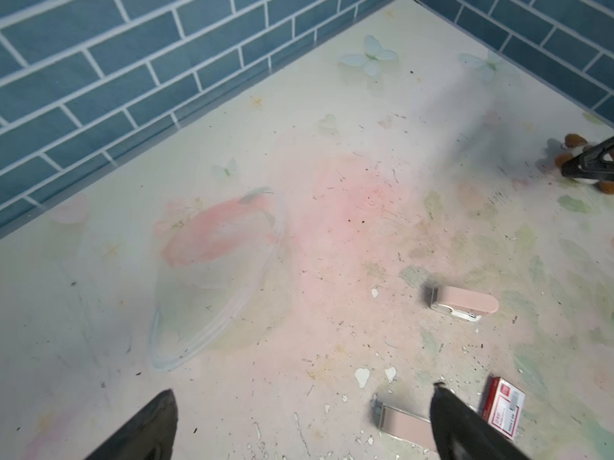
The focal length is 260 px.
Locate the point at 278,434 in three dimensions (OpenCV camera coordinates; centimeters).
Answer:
(-3.2, 21.7, 27.6)

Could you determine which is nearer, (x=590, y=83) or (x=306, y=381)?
(x=306, y=381)

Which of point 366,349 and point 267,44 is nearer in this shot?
point 366,349

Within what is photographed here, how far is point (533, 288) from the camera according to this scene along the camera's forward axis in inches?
14.25

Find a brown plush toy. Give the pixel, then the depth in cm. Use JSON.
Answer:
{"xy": [562, 161], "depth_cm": 44.4}

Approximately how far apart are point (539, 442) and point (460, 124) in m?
0.451

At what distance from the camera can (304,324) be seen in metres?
0.328

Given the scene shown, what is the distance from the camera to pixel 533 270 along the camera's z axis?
374 mm

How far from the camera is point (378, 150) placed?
45.3cm

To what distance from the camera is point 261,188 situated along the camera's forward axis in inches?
16.22

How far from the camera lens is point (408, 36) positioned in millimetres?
584

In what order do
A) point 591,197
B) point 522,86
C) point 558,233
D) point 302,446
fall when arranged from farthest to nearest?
point 522,86 → point 591,197 → point 558,233 → point 302,446

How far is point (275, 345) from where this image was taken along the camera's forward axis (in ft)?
1.035

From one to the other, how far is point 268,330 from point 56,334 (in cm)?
26.7

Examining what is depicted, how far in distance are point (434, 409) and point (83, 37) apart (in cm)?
48.2

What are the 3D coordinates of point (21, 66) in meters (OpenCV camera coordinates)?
(-0.326, -0.175, 0.303)

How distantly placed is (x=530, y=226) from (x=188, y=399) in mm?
529

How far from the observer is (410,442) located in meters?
0.261
